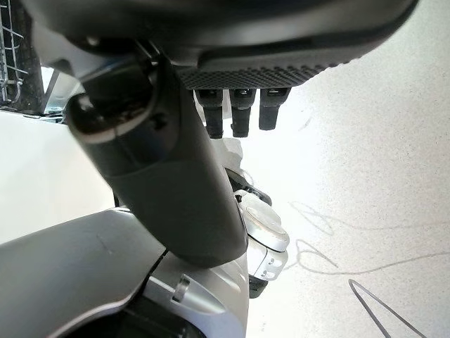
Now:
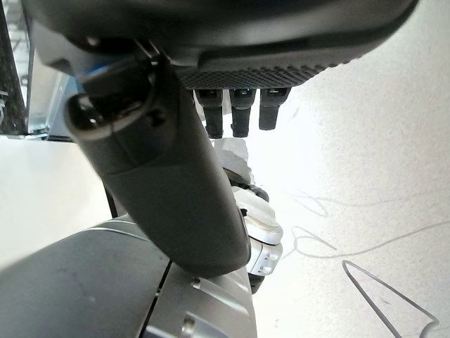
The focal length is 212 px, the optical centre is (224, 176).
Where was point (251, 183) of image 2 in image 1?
[255, 187]
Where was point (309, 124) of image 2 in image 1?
[319, 136]
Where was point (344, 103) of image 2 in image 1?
[355, 119]
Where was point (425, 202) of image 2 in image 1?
[421, 224]
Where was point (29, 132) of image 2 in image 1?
[44, 113]
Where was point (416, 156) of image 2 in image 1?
[419, 179]
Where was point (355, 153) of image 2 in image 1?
[360, 169]
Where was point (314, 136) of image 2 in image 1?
[322, 148]
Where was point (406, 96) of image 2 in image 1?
[415, 119]
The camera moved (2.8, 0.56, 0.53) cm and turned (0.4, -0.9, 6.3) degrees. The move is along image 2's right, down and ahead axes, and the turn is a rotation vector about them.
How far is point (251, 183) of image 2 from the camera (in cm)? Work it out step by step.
Same point in image 1: (255, 187)
Lens distortion: small
Corrected for the turn = (255, 187) rotated by (-0.4, 0.9, -6.3) degrees = (260, 185)
Parallax in x = 260 − 251 = 9 px, too small to triangulate
Depth ≈ 68.8 cm
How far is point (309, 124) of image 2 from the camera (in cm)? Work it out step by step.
Same point in image 1: (319, 136)
Lens distortion: small
Corrected for the turn = (319, 136) rotated by (-0.4, 0.9, -6.3) degrees = (318, 127)
Parallax in x = 318 − 309 = 9 px, too small to triangulate
Depth ≈ 65.2 cm
